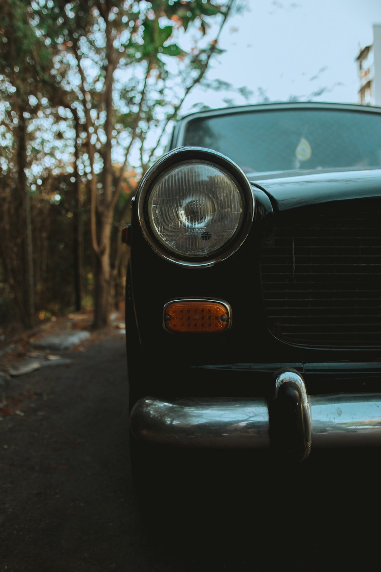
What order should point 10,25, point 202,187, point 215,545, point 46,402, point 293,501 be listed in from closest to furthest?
1. point 202,187
2. point 215,545
3. point 293,501
4. point 46,402
5. point 10,25

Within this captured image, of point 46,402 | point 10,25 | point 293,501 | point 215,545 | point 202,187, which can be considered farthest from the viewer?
point 10,25

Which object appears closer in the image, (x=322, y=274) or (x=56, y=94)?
(x=322, y=274)

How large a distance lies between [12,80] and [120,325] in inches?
116

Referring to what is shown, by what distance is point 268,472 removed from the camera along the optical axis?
51.3 inches

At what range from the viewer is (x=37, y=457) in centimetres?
205

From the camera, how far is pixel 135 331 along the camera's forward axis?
4.14 feet

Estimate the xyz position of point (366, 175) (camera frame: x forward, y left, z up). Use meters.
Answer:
(1.22, -0.50, 0.31)

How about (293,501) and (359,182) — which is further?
(293,501)

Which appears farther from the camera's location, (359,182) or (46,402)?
(46,402)

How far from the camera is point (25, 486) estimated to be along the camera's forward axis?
1.78m

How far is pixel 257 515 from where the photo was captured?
1.52m

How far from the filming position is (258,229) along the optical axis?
3.82 ft

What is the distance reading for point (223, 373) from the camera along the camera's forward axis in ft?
3.76

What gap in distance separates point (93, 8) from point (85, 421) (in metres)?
4.83

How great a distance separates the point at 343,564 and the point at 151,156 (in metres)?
5.66

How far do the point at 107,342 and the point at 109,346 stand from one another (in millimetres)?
188

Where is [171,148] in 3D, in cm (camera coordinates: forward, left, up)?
(210, 9, 66)

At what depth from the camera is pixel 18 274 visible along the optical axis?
457cm

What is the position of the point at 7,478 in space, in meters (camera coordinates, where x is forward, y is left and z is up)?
(1.85, 0.78, -0.82)

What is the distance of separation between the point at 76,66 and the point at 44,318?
3090 millimetres

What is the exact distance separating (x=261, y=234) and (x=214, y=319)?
261 millimetres

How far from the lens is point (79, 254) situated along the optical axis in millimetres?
5828
